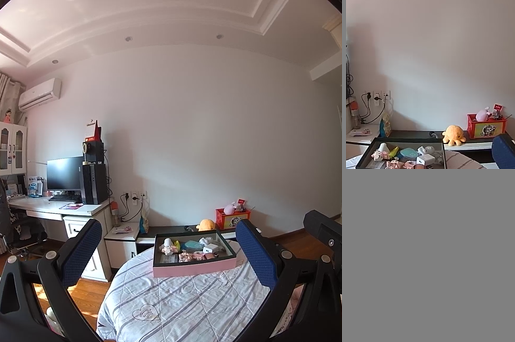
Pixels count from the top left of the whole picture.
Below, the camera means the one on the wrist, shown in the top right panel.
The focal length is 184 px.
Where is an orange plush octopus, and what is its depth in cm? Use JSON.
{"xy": [454, 134], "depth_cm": 135.8}
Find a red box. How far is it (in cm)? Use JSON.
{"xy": [485, 126], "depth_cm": 140.6}
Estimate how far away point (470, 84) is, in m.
1.590
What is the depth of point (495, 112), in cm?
154.8
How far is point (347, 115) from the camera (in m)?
1.537
